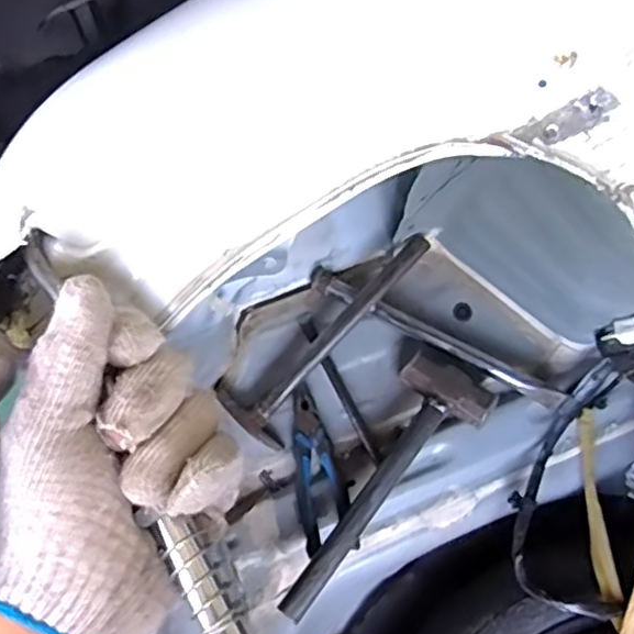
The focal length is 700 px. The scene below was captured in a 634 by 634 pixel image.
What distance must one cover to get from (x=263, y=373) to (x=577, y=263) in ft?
1.22

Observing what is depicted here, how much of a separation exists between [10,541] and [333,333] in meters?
0.57

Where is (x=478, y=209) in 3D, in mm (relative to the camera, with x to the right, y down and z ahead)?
(181, -120, 798)

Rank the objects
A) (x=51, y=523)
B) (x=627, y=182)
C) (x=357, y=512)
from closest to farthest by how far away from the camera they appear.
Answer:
(x=51, y=523) < (x=627, y=182) < (x=357, y=512)

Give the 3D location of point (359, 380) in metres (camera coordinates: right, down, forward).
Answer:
(0.050, 0.075, 0.822)

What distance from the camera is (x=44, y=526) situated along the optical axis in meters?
0.25

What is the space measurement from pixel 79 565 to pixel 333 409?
57.6 centimetres

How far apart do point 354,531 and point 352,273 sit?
0.32 metres

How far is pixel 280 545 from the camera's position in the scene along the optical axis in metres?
0.75

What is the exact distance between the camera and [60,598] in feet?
0.81

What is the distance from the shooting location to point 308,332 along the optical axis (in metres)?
0.84

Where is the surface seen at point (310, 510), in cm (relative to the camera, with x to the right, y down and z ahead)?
(-0.7, 20.7, 74.0)

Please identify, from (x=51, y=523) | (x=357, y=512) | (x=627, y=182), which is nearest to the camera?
(x=51, y=523)

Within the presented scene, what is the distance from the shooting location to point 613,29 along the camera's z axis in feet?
0.97

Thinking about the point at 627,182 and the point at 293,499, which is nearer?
the point at 627,182

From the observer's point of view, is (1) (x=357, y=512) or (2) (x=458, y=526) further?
(2) (x=458, y=526)

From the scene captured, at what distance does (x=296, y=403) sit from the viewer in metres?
0.80

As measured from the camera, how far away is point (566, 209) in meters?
0.74

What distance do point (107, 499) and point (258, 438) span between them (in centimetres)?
53.4

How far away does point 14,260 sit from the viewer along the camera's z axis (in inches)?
12.95

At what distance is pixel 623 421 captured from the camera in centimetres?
81.4

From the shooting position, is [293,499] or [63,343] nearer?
[63,343]

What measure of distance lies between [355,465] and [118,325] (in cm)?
54.9
